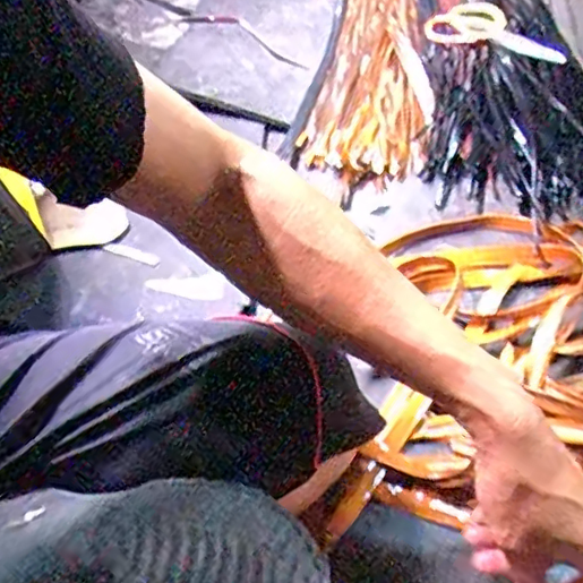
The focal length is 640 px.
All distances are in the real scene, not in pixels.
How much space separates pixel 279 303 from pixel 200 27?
28.98 inches

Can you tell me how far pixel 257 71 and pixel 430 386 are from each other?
662 mm

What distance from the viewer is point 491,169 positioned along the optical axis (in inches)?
28.33

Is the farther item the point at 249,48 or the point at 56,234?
the point at 249,48

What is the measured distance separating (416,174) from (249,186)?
0.41 meters

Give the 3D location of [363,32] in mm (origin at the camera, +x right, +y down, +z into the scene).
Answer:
(117, -418, 1000)

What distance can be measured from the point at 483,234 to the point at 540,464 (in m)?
0.34

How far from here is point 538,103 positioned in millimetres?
759

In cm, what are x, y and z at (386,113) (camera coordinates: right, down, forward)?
(12.5, -23.4, 82.1)

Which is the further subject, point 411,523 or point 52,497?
point 411,523

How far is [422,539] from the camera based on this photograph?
48.4cm

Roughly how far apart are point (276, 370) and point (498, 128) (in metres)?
0.46

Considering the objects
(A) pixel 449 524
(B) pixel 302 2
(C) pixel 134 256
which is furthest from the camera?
(B) pixel 302 2

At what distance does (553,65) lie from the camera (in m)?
0.79

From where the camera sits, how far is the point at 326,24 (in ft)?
3.30

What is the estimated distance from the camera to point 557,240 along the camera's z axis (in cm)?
62.2

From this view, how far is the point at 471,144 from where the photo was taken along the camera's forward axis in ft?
2.45

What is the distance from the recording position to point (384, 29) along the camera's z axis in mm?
959

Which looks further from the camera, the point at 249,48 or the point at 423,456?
the point at 249,48

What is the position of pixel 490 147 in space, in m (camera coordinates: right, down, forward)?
(0.234, -0.169, 0.731)

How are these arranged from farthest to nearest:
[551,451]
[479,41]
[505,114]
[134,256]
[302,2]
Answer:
[302,2], [479,41], [505,114], [134,256], [551,451]

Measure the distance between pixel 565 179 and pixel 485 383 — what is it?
393 millimetres

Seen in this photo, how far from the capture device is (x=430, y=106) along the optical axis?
32.18 inches
